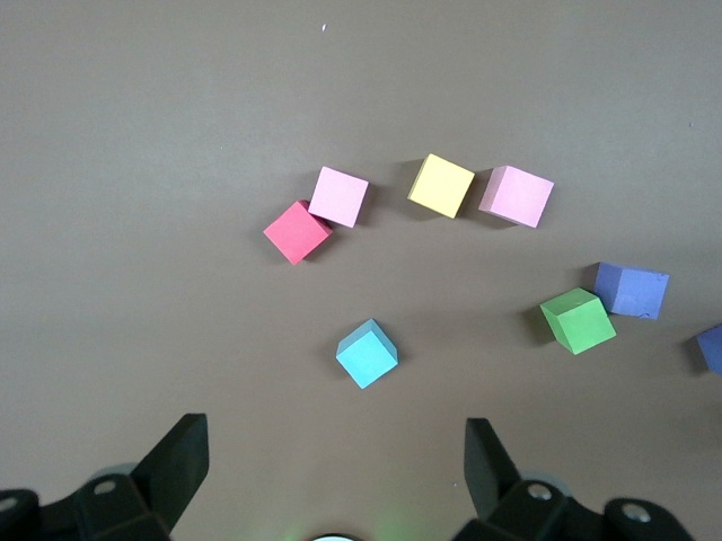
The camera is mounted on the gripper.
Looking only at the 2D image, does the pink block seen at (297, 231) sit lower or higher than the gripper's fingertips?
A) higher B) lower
A)

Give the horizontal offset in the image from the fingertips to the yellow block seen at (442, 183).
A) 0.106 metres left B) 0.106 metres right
B)

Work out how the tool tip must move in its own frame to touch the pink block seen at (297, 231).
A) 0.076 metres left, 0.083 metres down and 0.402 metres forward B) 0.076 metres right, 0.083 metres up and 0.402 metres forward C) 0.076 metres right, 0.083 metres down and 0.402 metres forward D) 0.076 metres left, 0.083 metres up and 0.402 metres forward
D)

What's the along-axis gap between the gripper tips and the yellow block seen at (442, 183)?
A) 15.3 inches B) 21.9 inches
A)

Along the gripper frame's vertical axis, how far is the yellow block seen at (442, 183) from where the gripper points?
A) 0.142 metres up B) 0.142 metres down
A)

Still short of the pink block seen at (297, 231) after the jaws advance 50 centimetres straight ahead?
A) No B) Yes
A)

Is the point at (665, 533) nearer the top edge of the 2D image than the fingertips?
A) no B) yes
A)

